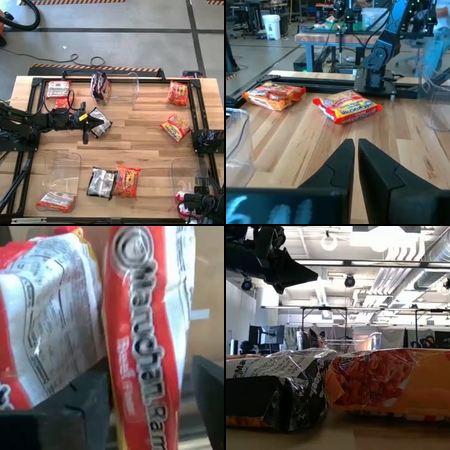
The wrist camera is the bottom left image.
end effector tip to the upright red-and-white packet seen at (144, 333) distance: 32 mm
